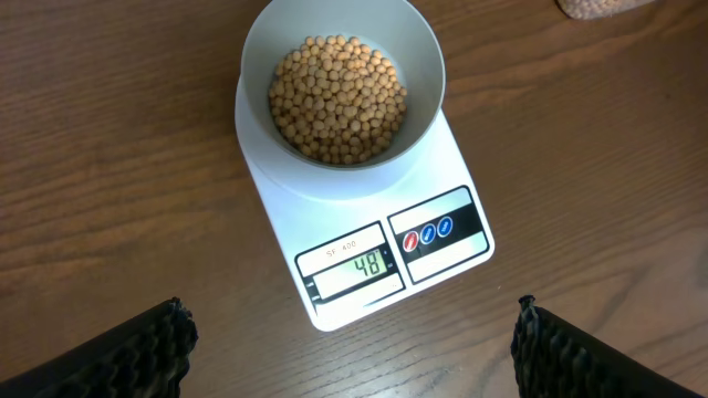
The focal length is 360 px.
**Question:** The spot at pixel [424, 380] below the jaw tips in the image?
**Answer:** yes

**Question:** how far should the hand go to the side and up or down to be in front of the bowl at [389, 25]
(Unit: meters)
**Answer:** right 0.022 metres; up 0.071 metres

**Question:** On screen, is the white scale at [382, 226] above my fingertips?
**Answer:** yes

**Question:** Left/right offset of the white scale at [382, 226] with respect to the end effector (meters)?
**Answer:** right 0.019 metres

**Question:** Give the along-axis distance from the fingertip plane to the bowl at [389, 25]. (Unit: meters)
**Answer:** 0.190 metres

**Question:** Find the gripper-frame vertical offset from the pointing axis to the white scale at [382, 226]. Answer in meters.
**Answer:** down 0.062 metres

